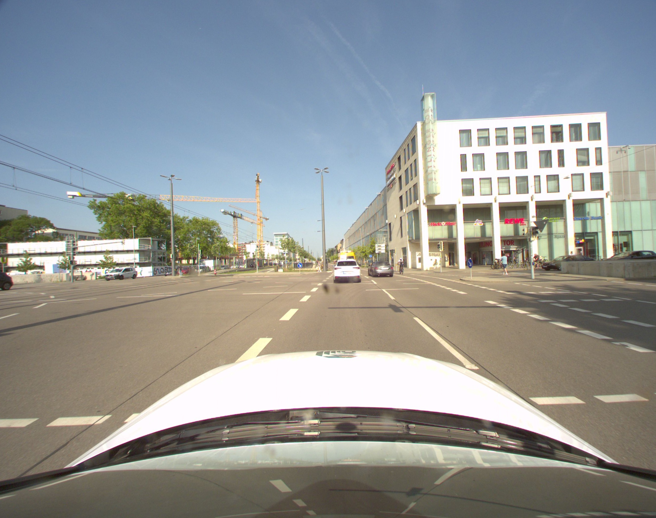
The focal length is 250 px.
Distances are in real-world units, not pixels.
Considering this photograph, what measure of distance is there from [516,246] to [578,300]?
38386 mm

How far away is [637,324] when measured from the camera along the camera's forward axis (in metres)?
5.41

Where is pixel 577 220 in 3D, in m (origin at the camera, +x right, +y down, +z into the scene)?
(37.53, -5.53, 37.61)

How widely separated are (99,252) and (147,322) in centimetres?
6930

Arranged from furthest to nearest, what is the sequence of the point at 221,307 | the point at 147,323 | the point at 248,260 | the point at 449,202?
1. the point at 248,260
2. the point at 449,202
3. the point at 221,307
4. the point at 147,323

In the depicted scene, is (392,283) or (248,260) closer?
(392,283)

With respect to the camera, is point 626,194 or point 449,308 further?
point 626,194

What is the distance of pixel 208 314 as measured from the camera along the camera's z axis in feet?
23.7

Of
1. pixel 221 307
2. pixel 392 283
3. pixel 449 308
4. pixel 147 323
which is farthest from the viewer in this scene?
pixel 392 283

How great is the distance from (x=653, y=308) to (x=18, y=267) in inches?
3678

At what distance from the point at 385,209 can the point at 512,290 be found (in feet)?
149

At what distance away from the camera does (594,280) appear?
13209 mm

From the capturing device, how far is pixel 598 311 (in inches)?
262

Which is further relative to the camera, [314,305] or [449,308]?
[314,305]

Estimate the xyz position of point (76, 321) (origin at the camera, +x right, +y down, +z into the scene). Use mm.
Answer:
(-6661, 1656, 6394)

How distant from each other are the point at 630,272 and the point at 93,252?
269 feet

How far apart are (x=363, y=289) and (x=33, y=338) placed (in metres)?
10.5

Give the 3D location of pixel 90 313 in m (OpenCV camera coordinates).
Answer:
(-7.28, 1.67, 7.40)

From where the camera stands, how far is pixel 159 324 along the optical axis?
596cm

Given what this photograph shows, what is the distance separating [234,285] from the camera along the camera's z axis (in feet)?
52.7

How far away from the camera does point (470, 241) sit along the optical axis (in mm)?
43122

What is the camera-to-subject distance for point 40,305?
963cm

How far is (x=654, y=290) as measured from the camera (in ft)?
31.8
